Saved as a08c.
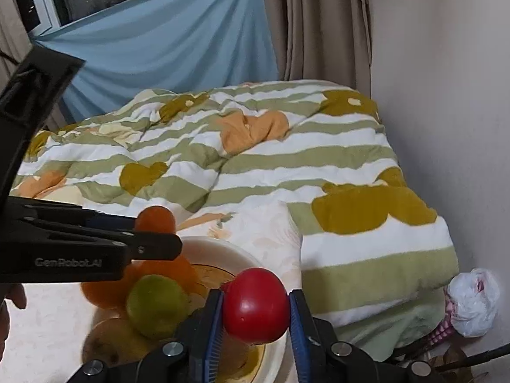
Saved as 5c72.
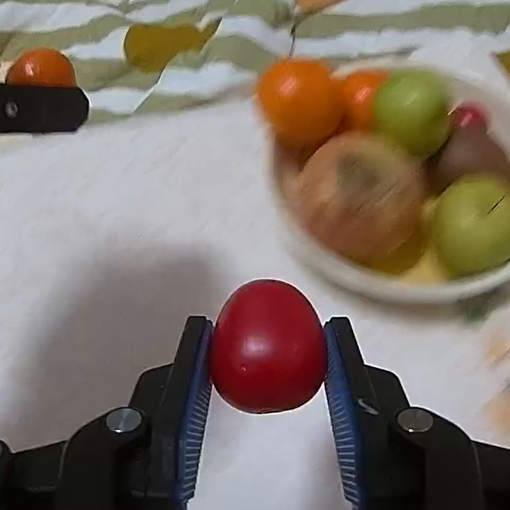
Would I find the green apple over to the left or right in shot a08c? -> Left
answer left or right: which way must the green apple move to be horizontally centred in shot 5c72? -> Left
